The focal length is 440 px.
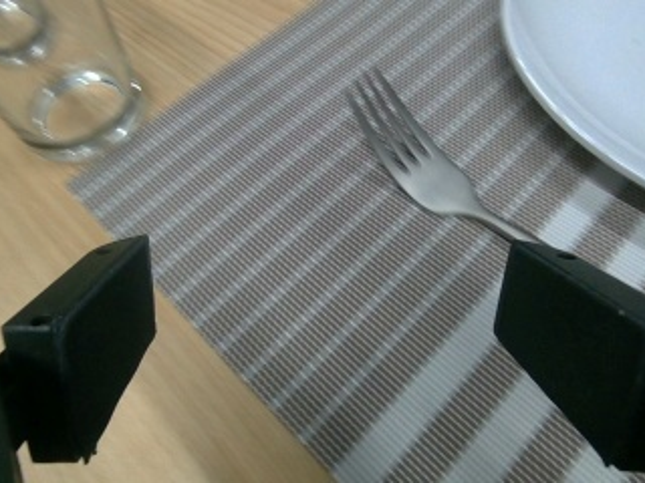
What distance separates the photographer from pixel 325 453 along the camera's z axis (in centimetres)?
12.8

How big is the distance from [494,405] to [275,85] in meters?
0.155

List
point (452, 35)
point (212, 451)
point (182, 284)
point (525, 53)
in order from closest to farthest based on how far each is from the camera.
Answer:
point (212, 451) → point (182, 284) → point (525, 53) → point (452, 35)

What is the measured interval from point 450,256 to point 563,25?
0.126 m

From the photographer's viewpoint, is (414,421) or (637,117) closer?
(414,421)

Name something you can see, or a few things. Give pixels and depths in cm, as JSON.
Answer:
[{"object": "fork", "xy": [420, 159], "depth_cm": 17.4}, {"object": "white plate", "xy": [619, 91], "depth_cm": 18.9}, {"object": "striped placemat", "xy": [289, 250], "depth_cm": 16.0}]

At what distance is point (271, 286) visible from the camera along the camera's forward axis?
0.153m

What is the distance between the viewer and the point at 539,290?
89 mm

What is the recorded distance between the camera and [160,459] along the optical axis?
5.00 inches

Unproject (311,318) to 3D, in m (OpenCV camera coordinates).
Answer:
(-0.004, 0.026, 0.148)

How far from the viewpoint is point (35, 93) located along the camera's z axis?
0.163 m

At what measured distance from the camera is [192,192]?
17.2 centimetres

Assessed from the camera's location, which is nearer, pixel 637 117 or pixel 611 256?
pixel 611 256

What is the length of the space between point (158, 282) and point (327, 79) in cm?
11.8

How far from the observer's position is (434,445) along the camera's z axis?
130 millimetres

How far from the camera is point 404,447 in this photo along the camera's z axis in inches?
5.11

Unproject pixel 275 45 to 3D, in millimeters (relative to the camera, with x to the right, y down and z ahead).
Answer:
(-23, -96, 212)

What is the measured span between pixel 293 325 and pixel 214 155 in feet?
0.264
